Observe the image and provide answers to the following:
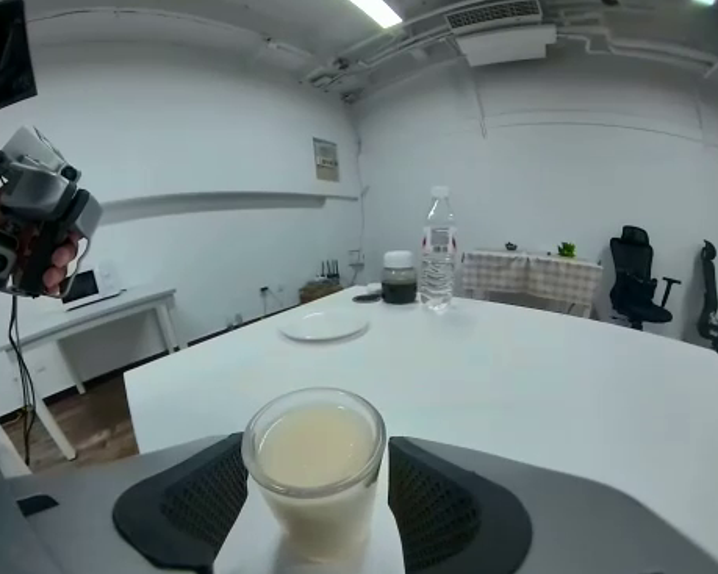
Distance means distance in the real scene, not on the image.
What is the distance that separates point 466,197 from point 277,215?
2.206 m

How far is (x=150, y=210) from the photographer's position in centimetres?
154.5

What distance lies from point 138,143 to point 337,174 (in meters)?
2.362

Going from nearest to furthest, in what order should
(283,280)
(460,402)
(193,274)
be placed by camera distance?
(460,402) < (193,274) < (283,280)

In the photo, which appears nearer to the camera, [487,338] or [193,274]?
[487,338]

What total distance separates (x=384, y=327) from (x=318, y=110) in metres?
3.429

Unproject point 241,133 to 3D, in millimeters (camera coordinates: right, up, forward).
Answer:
(-1102, 1592, 2037)

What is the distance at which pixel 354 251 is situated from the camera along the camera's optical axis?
3718mm

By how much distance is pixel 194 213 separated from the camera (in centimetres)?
186.4

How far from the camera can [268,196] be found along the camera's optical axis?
97.25 inches

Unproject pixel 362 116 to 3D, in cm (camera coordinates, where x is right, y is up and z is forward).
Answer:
(12.5, 254.7, 326.3)

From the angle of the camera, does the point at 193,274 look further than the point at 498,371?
Yes

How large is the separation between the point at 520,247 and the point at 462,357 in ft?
9.152

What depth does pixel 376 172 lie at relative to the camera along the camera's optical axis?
3.377m

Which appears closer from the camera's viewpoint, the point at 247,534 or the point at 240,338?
the point at 247,534

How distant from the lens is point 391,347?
0.310 meters

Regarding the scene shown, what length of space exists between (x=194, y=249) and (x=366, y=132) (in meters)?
2.887

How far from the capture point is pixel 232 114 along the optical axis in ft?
6.315

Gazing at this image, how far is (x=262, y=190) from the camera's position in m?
2.297

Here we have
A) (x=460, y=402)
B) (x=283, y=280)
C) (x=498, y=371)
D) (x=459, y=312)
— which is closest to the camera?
(x=460, y=402)

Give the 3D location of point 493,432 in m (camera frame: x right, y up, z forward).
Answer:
(0.114, -0.112, 0.162)

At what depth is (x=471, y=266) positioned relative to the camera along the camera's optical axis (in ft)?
5.898

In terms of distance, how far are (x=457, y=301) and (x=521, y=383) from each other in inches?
11.71
